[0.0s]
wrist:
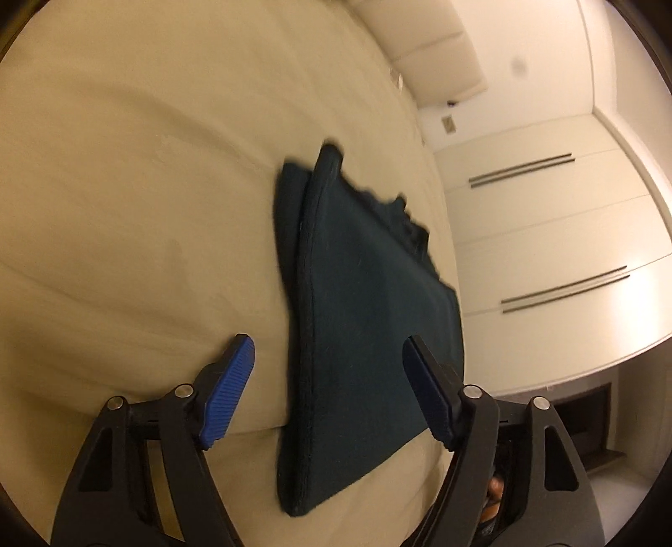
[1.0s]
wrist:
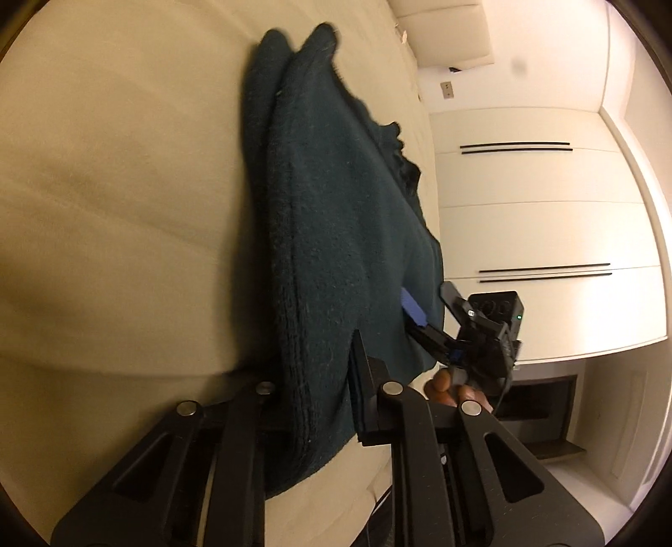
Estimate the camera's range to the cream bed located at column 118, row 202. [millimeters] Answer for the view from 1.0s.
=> 61
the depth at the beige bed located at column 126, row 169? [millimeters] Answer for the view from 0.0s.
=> 93
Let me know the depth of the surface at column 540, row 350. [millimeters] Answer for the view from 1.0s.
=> 1230
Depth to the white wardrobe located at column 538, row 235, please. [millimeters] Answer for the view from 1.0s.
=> 1316
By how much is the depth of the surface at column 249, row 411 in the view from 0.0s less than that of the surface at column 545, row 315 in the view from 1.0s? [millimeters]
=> 1115
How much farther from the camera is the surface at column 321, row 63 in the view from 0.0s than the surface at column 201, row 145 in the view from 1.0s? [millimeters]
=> 247
